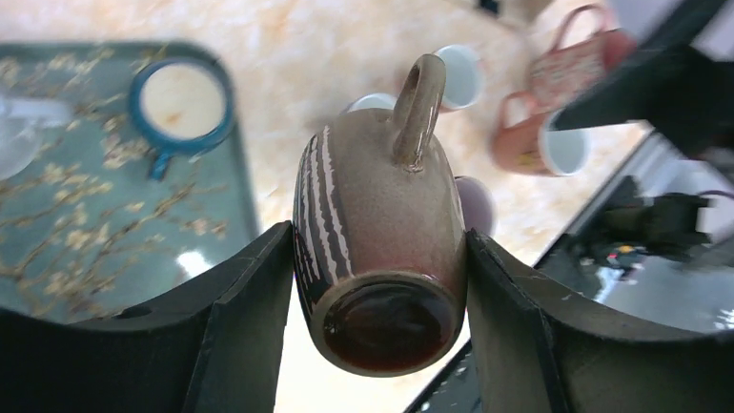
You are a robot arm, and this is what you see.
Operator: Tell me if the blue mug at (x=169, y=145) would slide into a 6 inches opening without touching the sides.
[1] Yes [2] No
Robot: 1
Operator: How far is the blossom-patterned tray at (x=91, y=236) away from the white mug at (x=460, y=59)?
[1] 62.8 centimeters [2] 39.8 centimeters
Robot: 2
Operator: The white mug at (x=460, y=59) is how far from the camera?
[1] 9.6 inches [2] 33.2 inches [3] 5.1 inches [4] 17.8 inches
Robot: 4
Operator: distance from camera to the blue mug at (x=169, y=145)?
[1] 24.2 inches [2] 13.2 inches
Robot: 2
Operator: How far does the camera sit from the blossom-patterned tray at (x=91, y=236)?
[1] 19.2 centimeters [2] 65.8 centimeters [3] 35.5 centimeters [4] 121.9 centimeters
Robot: 3
